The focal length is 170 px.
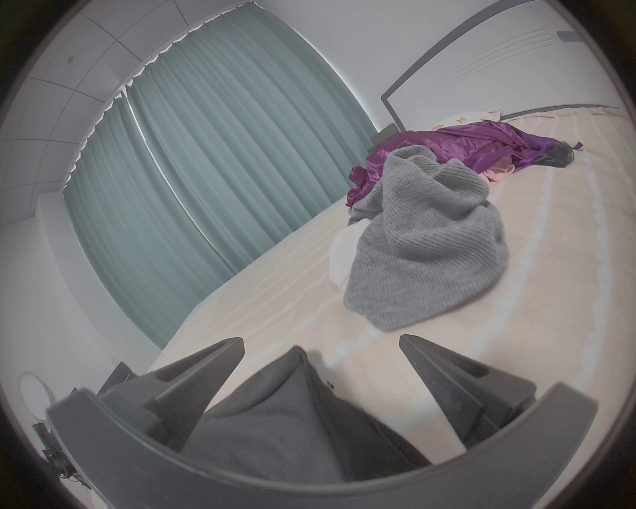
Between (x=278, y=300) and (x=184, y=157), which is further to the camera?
(x=184, y=157)

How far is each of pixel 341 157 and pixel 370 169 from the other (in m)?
1.22

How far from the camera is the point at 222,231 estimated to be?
126.5 centimetres

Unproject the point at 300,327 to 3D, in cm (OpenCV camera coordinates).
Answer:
(-2.2, 9.6, 21.5)

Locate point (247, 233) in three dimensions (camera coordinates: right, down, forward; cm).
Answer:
(-55.8, -17.0, 129.8)

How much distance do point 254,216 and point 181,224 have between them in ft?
2.18

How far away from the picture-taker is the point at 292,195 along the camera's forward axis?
1.29 m

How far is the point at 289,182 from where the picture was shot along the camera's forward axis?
1.26m

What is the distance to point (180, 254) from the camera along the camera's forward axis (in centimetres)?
126.0

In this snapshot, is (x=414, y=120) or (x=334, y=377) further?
(x=414, y=120)

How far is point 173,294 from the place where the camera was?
1339 millimetres

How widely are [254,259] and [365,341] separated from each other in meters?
1.33

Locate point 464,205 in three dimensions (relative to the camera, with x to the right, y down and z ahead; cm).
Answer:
(12.5, -4.1, 11.6)

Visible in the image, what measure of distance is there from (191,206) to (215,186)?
10.33 inches

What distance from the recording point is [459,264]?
4.20 inches

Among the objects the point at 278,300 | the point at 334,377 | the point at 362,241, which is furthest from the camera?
the point at 278,300

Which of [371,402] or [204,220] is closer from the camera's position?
[371,402]

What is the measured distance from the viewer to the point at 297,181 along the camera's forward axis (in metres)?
1.27

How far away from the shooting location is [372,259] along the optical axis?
0.552 ft

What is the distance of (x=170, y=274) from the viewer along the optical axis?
4.229 feet

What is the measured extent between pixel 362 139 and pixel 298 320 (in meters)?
1.58

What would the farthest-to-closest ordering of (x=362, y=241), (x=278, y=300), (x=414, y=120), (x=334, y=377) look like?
(x=414, y=120), (x=278, y=300), (x=362, y=241), (x=334, y=377)

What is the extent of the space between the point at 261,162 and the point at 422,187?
1341 mm
